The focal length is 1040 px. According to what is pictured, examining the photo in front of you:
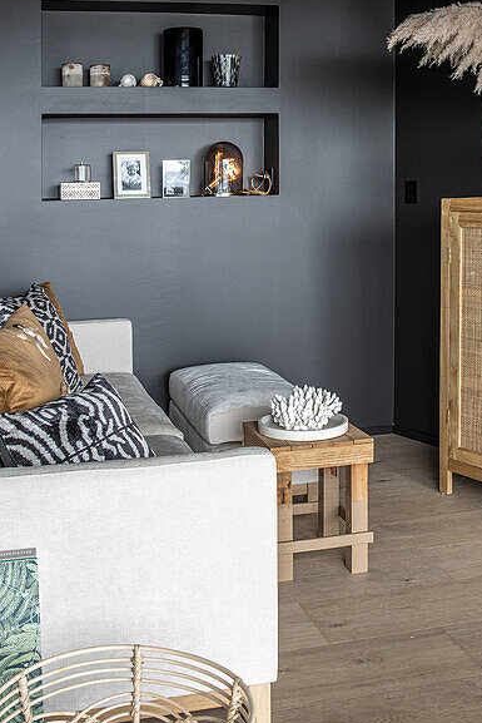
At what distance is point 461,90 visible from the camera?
15.0 feet

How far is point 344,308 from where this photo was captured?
5.09 meters

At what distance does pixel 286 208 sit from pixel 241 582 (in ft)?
9.45

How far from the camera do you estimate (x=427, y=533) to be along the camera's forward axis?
3.75 meters

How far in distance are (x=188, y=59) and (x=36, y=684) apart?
3.29 m

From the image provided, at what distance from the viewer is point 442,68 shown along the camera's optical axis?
15.1 feet

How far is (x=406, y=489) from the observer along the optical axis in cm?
429

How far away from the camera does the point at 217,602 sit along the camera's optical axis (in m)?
2.32

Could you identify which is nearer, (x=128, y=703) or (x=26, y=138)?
(x=128, y=703)

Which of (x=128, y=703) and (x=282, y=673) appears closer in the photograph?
(x=128, y=703)

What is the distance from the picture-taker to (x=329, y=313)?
5070mm

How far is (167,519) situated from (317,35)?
325 cm

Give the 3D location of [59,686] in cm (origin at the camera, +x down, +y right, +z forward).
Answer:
(66, -37, 222)

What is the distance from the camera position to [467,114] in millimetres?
4539

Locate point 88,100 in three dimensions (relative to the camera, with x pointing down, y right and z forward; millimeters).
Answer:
(-1171, -688, 4605)

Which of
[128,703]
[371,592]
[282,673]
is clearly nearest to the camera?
[128,703]

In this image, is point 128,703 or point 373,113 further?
point 373,113

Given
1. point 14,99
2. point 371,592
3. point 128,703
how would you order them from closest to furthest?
1. point 128,703
2. point 371,592
3. point 14,99

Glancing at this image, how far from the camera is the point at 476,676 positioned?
267cm

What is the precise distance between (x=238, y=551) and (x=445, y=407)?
81.1 inches

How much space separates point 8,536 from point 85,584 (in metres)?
0.19

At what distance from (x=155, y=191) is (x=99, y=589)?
3.00m

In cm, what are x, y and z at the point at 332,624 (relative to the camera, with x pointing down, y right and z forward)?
(74, 26, 301)
